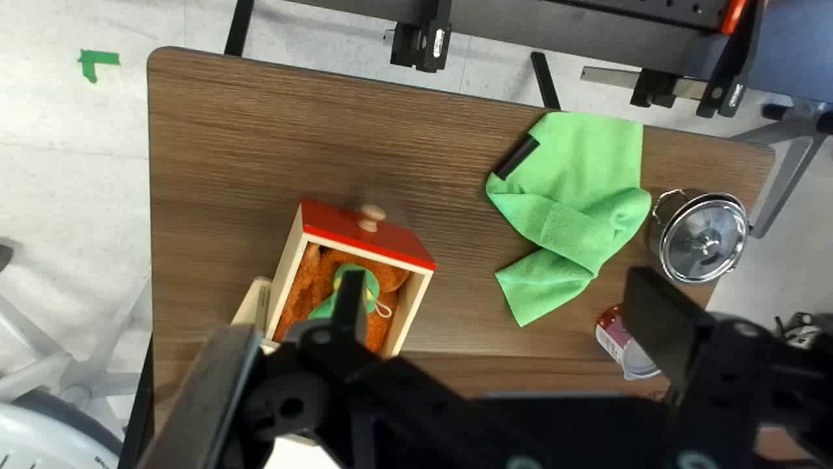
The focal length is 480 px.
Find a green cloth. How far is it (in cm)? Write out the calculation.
Position in the image: (566, 189)
Edge pixels: (559, 111), (578, 294)
Apparent size = √((578 − 559)² + (294 − 111)²) = 184 px
Real size ≈ 19.6 cm
Depth = focal length × real size / apparent size = 480 × 19.6 / 184 = 51.1 cm
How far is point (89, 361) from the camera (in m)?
1.209
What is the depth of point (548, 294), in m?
0.520
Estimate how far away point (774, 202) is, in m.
1.365
